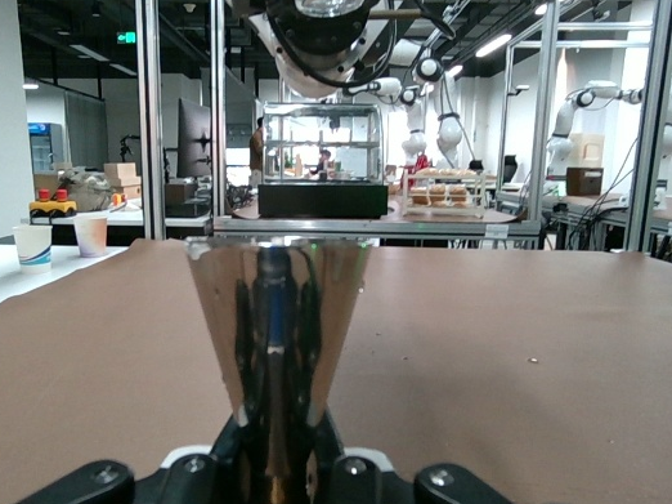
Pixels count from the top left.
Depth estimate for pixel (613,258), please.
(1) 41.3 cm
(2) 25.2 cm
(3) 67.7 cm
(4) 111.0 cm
4
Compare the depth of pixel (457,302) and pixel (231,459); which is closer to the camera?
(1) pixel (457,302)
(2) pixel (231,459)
2
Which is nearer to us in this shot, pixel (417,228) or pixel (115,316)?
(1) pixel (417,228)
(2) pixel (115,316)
2
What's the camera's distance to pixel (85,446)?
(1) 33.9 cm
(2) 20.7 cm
1
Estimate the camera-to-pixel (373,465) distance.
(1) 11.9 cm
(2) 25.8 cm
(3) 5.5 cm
1
